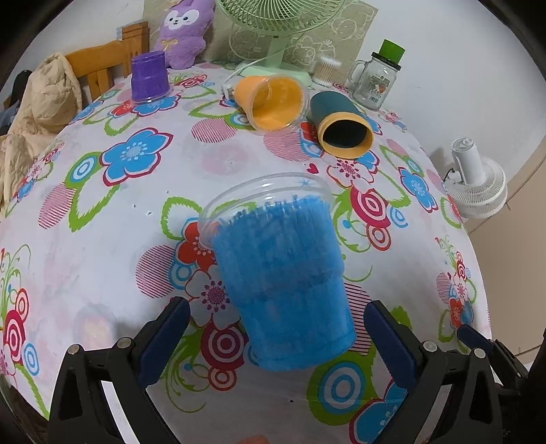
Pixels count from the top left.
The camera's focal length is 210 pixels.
teal tumbler pixel: (341,126)
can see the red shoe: nope
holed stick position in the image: no holed stick in this image
front-most of point (415,327), the blue cup near (283,290): blue cup near (283,290)
the purple cup depth value (cm): 20
